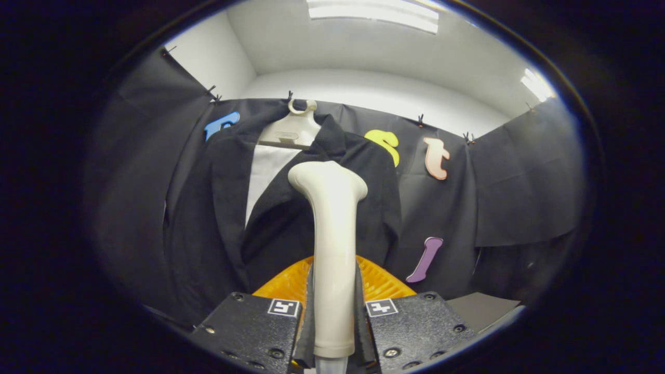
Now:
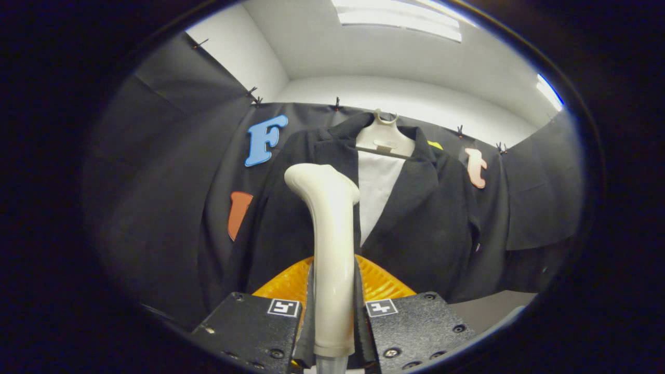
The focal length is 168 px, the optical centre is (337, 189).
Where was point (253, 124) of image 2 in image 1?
[209, 122]
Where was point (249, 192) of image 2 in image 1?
hidden
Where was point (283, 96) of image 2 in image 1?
[247, 92]
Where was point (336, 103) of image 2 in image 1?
[289, 96]
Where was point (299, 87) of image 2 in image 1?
[264, 82]
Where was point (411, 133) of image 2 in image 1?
[322, 121]
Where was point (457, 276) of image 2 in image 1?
hidden
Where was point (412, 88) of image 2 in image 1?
[378, 80]
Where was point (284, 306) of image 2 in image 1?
on the gripper
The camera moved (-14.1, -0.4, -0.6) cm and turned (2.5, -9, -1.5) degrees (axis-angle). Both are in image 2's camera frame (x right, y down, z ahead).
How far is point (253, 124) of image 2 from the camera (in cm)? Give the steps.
In image 1: (209, 122)
Lens distortion: too large to triangulate
Depth by eye: about 89.0 cm
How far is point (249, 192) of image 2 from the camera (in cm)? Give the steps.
In image 1: hidden, so can't triangulate
Depth by eye: about 76.1 cm
